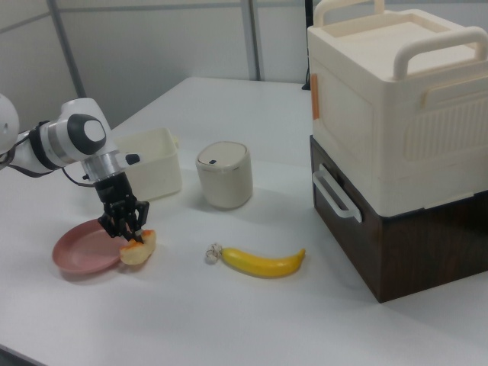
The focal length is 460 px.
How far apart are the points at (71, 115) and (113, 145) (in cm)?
13.0
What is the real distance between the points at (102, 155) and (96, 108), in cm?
10.8
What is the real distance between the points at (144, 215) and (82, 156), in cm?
20.2
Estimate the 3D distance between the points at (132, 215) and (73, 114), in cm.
26.4
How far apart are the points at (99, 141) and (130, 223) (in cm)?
21.1
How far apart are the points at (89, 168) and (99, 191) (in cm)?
5.8
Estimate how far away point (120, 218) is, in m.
1.08
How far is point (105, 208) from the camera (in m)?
1.08
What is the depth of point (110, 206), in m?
1.07
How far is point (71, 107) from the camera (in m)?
0.98
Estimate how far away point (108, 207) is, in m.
1.08
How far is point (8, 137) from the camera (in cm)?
73.6
